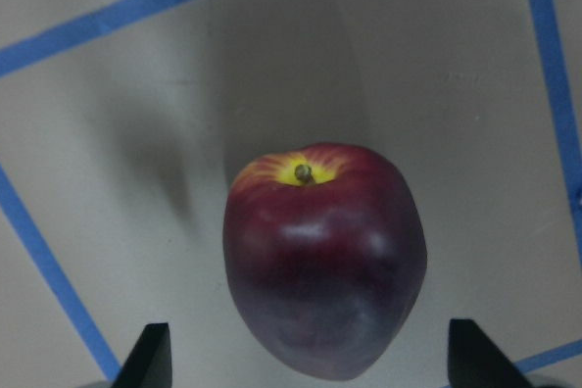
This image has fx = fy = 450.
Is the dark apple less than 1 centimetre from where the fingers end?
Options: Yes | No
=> No
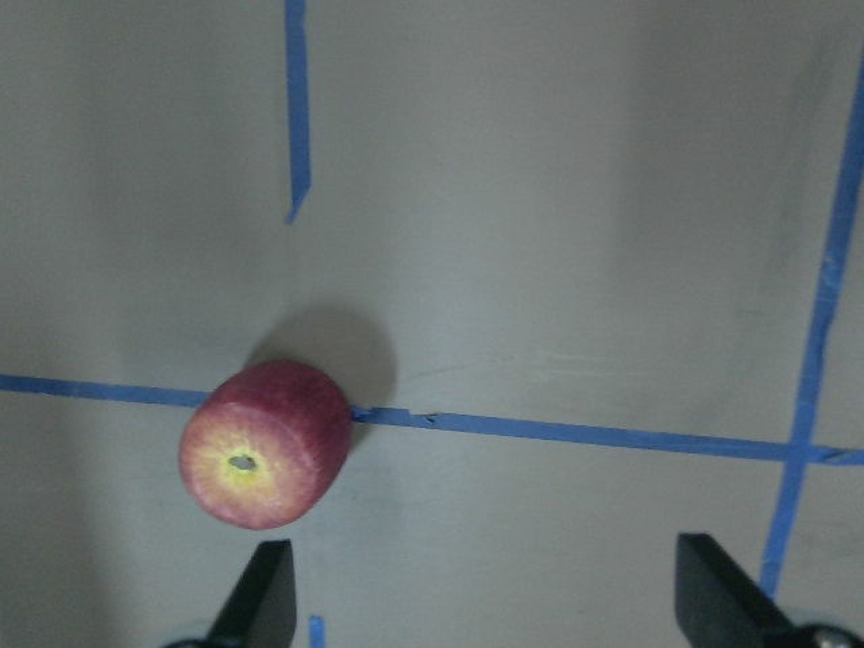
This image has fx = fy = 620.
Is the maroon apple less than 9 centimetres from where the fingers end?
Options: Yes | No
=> No
